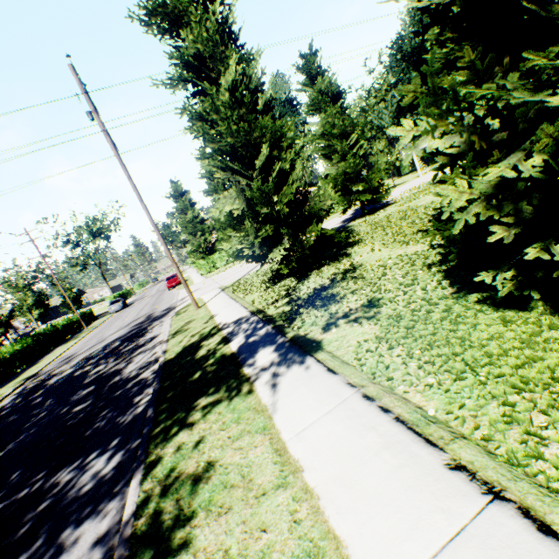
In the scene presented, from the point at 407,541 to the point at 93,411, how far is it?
26.4 feet

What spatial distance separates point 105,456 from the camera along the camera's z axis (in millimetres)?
5105

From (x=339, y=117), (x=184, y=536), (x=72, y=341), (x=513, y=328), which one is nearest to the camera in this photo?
(x=184, y=536)

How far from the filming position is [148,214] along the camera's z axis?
13219 millimetres

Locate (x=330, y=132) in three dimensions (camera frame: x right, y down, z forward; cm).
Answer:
(358, -1032, 1959)

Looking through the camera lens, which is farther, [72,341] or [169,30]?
[72,341]

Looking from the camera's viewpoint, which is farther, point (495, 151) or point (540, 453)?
point (495, 151)

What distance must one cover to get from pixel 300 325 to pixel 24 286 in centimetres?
3729

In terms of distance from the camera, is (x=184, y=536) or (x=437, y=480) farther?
(x=184, y=536)

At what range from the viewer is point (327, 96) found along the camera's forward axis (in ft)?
63.0

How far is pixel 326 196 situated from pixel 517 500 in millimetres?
9637

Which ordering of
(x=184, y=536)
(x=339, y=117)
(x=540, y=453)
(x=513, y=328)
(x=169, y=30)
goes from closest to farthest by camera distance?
(x=540, y=453) < (x=184, y=536) < (x=513, y=328) < (x=169, y=30) < (x=339, y=117)

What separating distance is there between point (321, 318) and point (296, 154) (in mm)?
7045

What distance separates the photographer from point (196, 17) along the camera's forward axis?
8.88m

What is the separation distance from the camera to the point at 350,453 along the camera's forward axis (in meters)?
2.93

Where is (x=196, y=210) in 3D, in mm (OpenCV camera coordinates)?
(-10207, -8479, 34562)

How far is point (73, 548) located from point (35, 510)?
1736 mm

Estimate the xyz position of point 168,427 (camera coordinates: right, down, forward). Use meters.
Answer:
(-1.95, 2.59, 4.90)

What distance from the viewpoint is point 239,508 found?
2.87m

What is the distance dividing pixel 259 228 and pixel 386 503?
9.18 meters

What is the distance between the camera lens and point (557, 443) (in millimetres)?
2328

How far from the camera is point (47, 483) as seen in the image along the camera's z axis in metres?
5.05

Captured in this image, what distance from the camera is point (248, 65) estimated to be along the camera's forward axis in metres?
9.70
